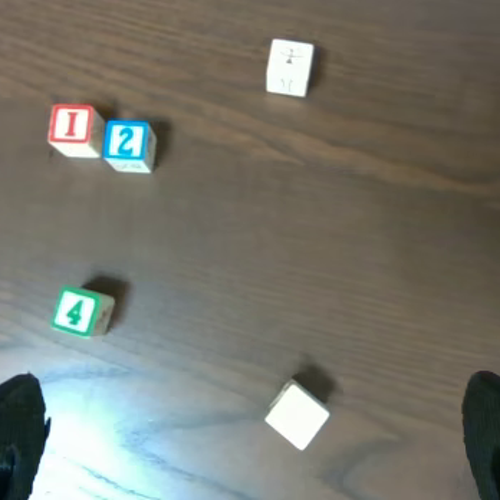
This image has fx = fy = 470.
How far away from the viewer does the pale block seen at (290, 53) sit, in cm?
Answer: Maybe 34.0 cm.
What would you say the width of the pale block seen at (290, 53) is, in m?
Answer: Just about 0.031 m.
